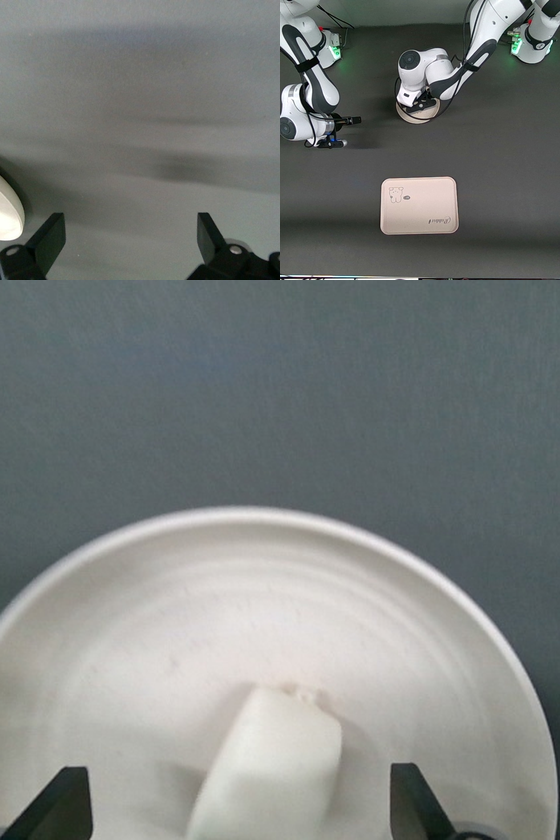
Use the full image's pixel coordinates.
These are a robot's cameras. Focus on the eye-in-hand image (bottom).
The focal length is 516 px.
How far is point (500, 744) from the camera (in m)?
0.176
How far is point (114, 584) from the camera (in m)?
0.178
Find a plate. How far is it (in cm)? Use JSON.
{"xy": [112, 626], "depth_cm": 18.2}
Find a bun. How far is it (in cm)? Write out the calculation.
Position in the image: (264, 789)
Edges: (213, 764), (326, 816)
Span in pixels = √((326 - 213)² + (816 - 764)²) = 124 px
Actual span ≈ 4.2 cm
Distance = focal length × actual span / span in pixels = 516 × 4.2 / 124 = 17.5 cm
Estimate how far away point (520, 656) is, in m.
0.179
